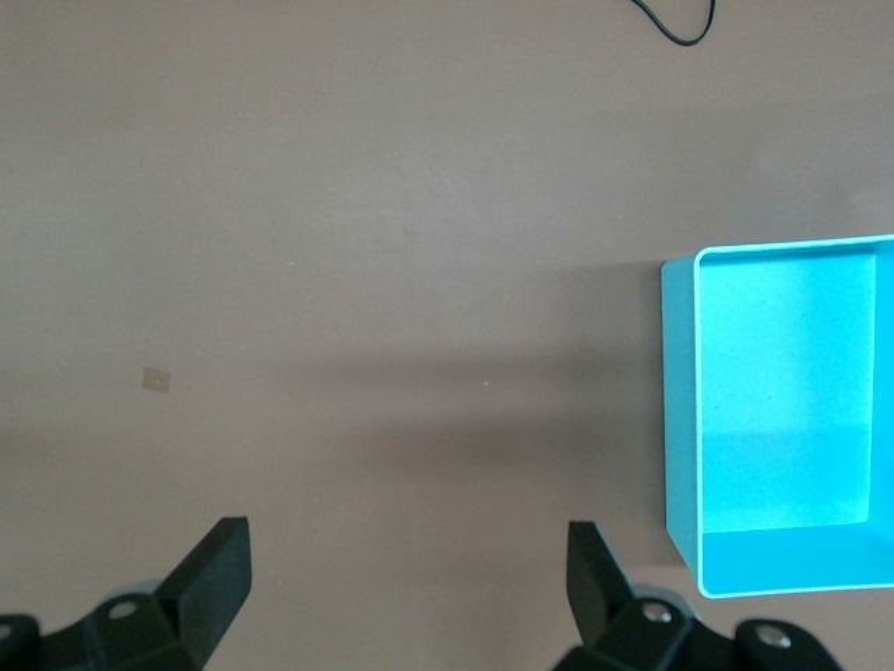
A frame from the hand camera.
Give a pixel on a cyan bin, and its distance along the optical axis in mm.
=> column 676, row 406, 536 millimeters
